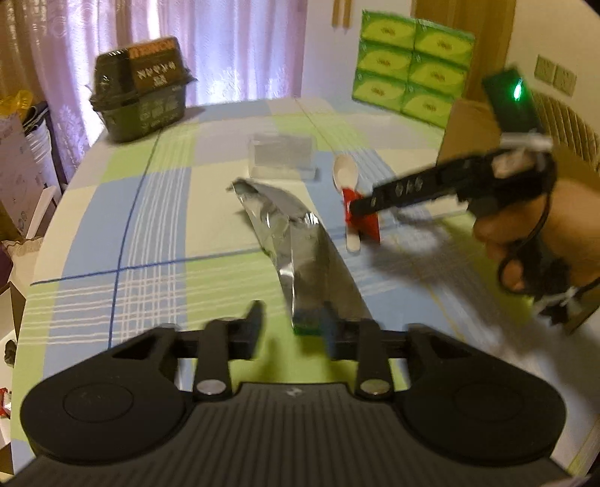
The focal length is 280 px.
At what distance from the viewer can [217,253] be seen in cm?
25.3

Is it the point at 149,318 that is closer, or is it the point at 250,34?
the point at 149,318

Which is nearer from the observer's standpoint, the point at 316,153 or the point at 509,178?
the point at 509,178

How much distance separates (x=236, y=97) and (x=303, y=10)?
575mm

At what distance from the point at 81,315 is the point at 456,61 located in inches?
29.02

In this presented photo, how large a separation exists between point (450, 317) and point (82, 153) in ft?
5.209

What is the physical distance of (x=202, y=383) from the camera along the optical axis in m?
0.061

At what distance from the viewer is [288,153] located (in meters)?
0.331

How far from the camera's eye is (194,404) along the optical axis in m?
0.054

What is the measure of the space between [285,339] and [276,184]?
0.200m

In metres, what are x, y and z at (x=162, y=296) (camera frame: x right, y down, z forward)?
(-0.112, 0.047, 0.215)

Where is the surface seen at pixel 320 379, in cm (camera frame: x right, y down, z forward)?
(1.7, 9.7, 17.9)

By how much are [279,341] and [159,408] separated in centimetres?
15.5

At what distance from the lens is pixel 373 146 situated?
1.424ft

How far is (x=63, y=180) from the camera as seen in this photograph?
108.2 cm

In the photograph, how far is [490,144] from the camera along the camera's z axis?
0.276 m

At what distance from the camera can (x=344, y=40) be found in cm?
80.8

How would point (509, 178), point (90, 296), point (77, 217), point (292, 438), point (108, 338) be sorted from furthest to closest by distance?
point (77, 217), point (90, 296), point (108, 338), point (509, 178), point (292, 438)

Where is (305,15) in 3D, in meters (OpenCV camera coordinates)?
(0.049, -1.095, 1.027)

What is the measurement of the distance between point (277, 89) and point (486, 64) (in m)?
1.004

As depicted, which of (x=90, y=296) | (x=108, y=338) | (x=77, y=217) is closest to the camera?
(x=108, y=338)

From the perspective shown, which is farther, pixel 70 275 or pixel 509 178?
pixel 70 275

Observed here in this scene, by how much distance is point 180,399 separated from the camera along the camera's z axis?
53 mm
